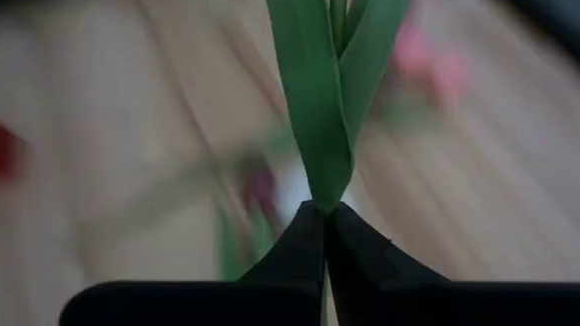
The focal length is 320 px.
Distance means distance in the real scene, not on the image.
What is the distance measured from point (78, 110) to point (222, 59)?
16.6 centimetres

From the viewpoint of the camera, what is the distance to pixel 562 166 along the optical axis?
0.982 ft

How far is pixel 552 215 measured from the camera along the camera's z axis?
0.28m

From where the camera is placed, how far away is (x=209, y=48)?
38.1 cm

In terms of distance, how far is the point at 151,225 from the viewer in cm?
29.3

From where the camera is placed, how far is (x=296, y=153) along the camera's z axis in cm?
31.8

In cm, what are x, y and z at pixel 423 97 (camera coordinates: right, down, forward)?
(14.2, -7.0, 33.9)

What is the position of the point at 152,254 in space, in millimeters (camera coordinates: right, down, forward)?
(-120, 80, 282)

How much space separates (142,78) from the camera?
1.201 feet

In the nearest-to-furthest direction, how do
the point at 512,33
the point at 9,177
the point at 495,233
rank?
the point at 495,233, the point at 9,177, the point at 512,33

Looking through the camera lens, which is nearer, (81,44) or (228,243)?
(228,243)

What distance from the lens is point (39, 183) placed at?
0.32 m

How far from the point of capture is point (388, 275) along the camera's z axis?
6.0cm

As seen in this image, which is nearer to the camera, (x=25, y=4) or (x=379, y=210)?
(x=379, y=210)

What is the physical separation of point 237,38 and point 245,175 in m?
0.18

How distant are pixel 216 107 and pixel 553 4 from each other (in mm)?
416

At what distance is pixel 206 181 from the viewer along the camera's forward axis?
0.31 m

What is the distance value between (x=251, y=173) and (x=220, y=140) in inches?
1.99

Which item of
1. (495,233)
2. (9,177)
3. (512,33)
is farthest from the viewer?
(512,33)

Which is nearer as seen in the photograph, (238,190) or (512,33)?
(238,190)

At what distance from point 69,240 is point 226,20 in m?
0.29

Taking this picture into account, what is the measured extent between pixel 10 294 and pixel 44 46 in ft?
0.95

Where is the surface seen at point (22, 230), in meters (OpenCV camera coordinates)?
(-0.244, 0.062, 0.297)
